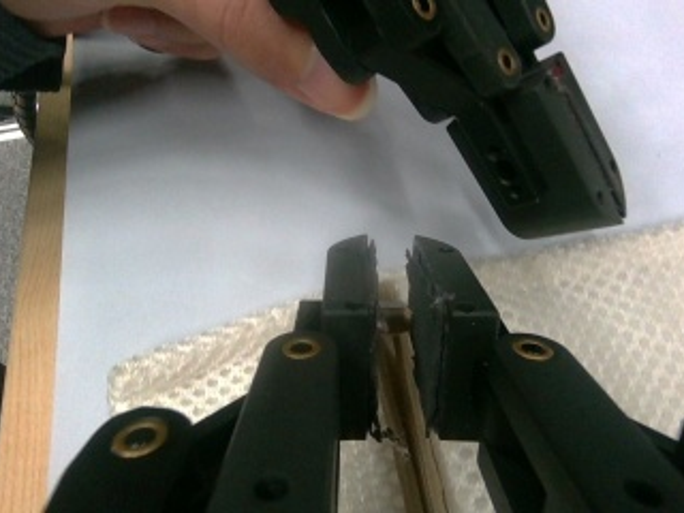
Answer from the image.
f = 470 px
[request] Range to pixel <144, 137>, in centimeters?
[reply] about 17.2 centimeters
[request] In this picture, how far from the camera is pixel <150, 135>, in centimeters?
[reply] about 17.3 centimeters
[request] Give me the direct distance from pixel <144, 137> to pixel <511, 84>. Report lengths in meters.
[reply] about 0.136 meters
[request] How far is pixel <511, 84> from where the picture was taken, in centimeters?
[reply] about 8.8 centimeters
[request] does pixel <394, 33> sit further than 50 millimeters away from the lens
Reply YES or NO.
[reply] YES
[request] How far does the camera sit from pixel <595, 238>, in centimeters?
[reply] about 13.9 centimeters
